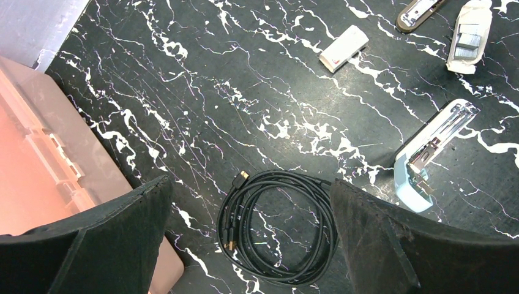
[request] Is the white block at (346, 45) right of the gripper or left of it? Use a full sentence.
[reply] Relative to the end effector, the white block at (346, 45) falls on the right.
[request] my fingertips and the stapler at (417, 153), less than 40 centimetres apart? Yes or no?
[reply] yes
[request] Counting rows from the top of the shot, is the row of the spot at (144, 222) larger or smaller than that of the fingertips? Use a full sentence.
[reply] The row number is larger for the spot at (144, 222).
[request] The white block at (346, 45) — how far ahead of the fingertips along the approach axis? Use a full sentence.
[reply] The along-axis distance from the fingertips to the white block at (346, 45) works out to 22 centimetres.
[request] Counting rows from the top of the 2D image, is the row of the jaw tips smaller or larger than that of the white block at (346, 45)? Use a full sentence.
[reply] The row number is larger for the jaw tips.
